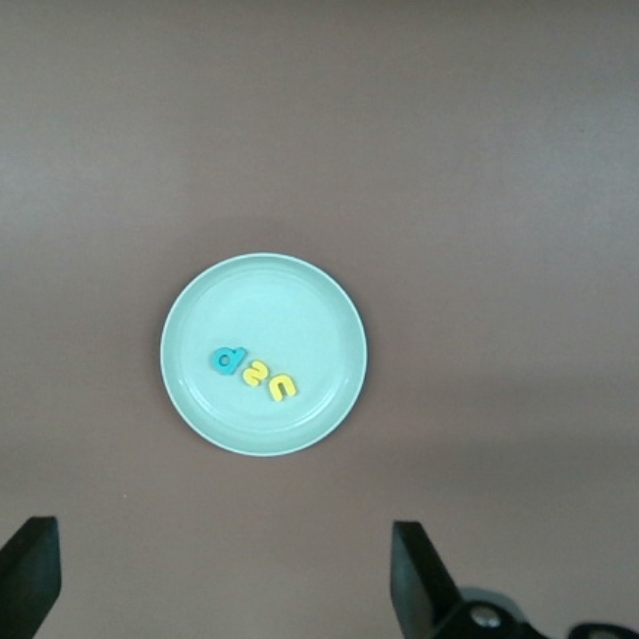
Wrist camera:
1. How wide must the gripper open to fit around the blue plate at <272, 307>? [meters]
0.199 meters.
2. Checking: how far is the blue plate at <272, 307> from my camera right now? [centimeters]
55.5 centimeters.
